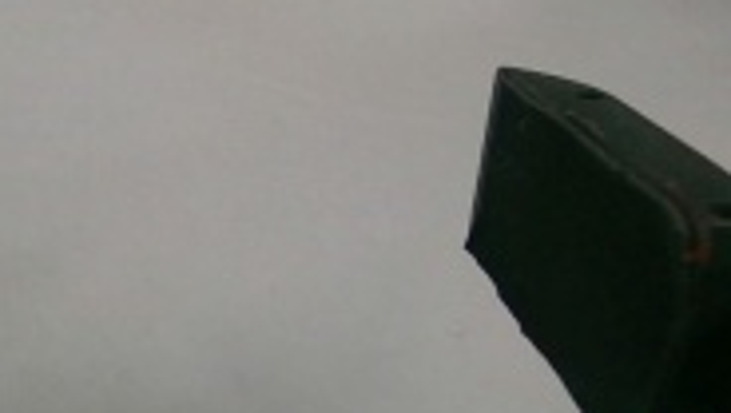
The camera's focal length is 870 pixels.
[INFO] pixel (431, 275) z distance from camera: 19.0 centimetres
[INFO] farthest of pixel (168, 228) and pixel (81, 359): Pixel (168, 228)
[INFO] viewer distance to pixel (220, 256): 17.5 centimetres
